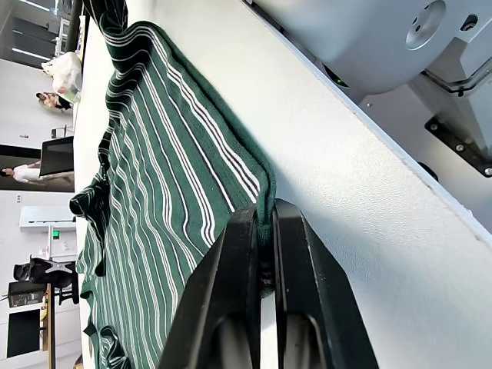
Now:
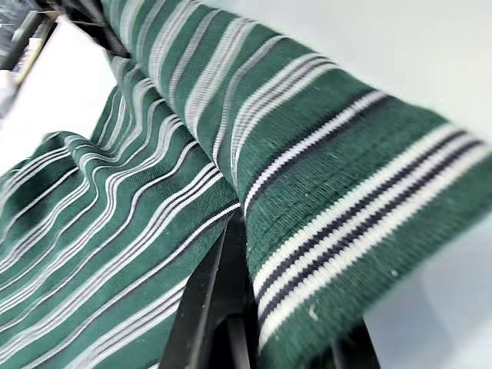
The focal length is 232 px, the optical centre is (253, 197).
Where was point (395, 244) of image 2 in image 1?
moved
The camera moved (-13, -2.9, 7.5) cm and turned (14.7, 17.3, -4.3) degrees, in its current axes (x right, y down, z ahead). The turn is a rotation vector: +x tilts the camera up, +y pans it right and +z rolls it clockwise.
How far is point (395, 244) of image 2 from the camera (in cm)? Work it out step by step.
Match in image 1: it moved, so can't triangulate
Depth: about 5.3 cm
